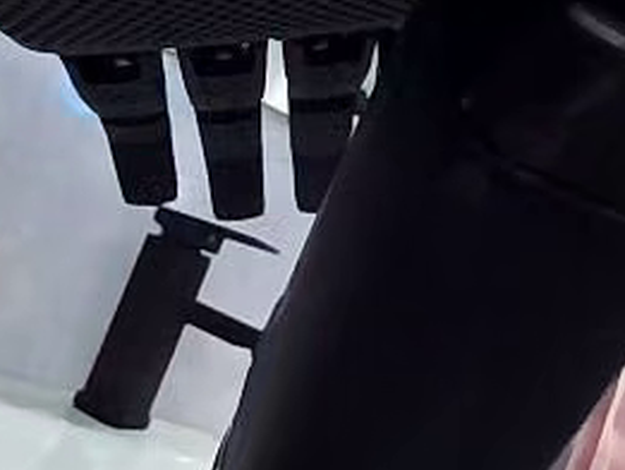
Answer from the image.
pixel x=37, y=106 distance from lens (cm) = 56.0
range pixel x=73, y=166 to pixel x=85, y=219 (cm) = 4.1
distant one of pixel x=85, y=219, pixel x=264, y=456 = pixel x=85, y=219
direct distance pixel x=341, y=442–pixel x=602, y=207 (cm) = 2.7
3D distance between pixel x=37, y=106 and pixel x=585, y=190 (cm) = 56.6
